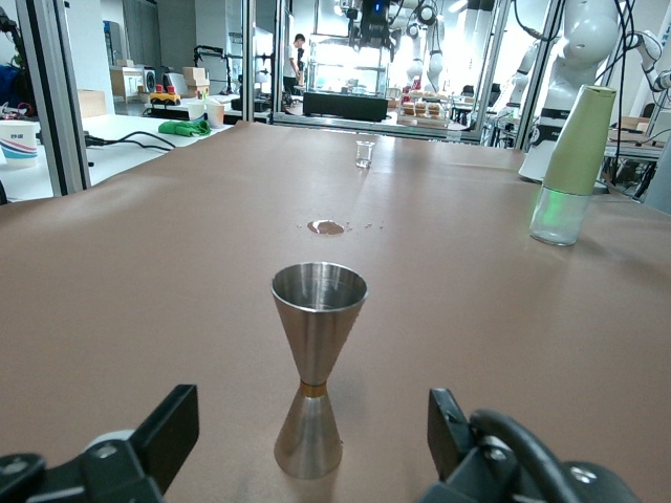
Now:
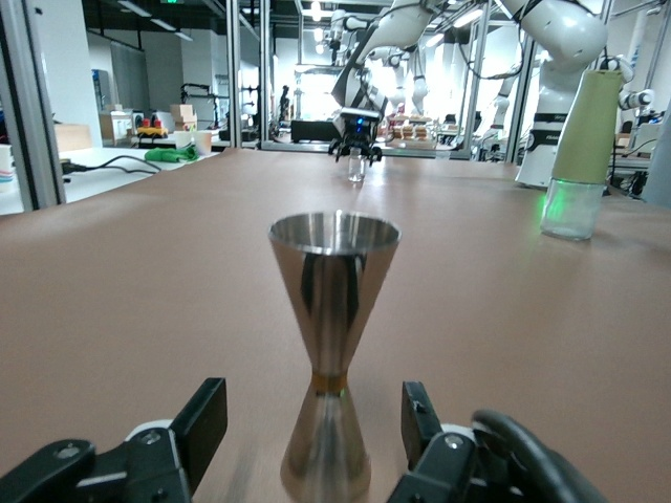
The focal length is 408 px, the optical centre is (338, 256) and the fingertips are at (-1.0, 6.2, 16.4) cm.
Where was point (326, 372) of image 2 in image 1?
[310, 382]
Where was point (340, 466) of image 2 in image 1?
[318, 448]
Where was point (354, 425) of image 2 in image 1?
[331, 419]
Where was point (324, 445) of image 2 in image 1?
[307, 433]
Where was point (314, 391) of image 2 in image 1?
[301, 395]
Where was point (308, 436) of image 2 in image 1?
[295, 426]
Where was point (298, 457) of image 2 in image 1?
[287, 441]
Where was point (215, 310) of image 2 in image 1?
[224, 306]
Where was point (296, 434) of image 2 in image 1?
[286, 424]
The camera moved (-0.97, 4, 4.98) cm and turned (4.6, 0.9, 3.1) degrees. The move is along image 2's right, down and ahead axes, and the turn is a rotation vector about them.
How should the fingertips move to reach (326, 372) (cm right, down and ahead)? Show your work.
In image 1: (310, 382)
Lens distortion: small
Without the rotation = (310, 382) rotated by (-4.6, -0.9, -3.1) degrees = (311, 421)
Shift in y = 421 − 372 = 49 px
Pixels from centre = 421 − 256 = 165 px
Depth = (focal length × move down − pixels from centre × move ahead) / shift = (408 × 4 − 165 × 4.98) / 49 = (1632 − 821.7) / 49 = 810.3 / 49 = 16.5 cm
Right of the camera = (x − centre x) × depth / focal length = (326 − 338) × 16.5 / 408 = -0.5 cm
Down from the camera = (y − centre y) × depth / focal length = (372 − 256) × 16.5 / 408 = 4.7 cm
From the fingertips = (right, down, depth) − fingertips = (-0.5, 4.7, 16.5) − (-1.0, 6.2, 16.4) = (0.5, -1.5, 0.1) cm
Would the fingertips close on that exact spot? maybe
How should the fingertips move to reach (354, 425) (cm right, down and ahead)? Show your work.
In image 1: (331, 419)
Lens distortion: small
Without the rotation = (331, 419) rotated by (-4.6, -0.9, -3.1) degrees = (334, 459)
Shift in y = 459 − 425 = 34 px
Pixels from centre = 459 − 256 = 203 px
Depth = (focal length × move down − pixels from centre × move ahead) / shift = (408 × 4 − 203 × 4.98) / 34 = (1632 − 1010.94) / 34 = 621.06 / 34 = 18.3 cm
Right of the camera = (x − centre x) × depth / focal length = (354 − 338) × 18.3 / 408 = 0.7 cm
Down from the camera = (y − centre y) × depth / focal length = (425 − 256) × 18.3 / 408 = 7.6 cm
From the fingertips = (right, down, depth) − fingertips = (0.7, 7.6, 18.3) − (-1.0, 6.2, 16.4) = (1.7, 1.4, 1.9) cm
Would the fingertips close on that exact spot? no
